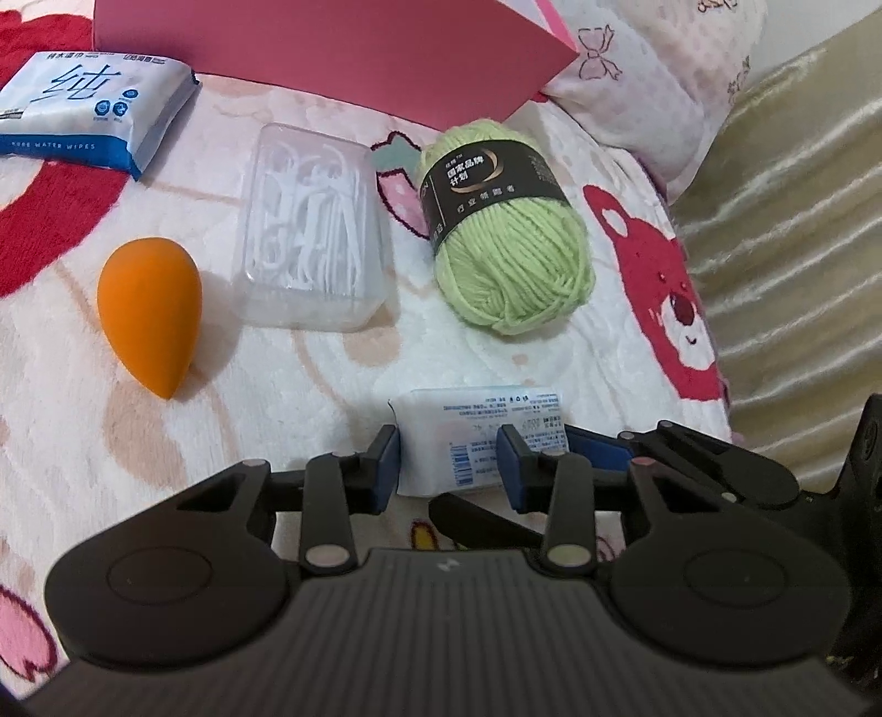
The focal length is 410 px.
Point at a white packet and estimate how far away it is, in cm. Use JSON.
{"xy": [448, 429], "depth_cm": 14.8}
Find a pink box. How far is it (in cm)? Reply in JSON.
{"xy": [436, 63], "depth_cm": 20.4}
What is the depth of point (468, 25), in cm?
17.7
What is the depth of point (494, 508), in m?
0.175
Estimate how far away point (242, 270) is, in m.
0.133
